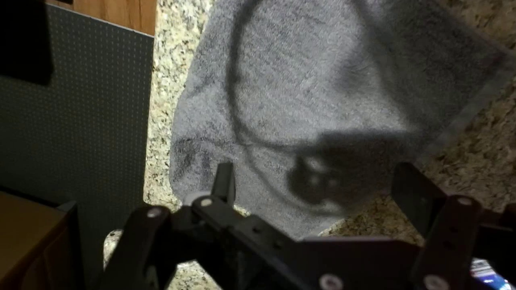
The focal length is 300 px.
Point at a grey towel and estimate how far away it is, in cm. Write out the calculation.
Pixel: (306, 80)
Endpoints: (174, 119), (471, 119)
Size in the image = 471 − 174 = 297 px
Physical size ≈ 38.1 cm
Depth = focal length × physical size / size in the image = 300 × 38.1 / 297 = 38.5 cm
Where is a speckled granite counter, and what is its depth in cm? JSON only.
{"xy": [165, 92], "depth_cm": 40.7}
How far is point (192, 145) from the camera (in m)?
0.439
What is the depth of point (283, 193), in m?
0.459
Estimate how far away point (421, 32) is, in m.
0.319
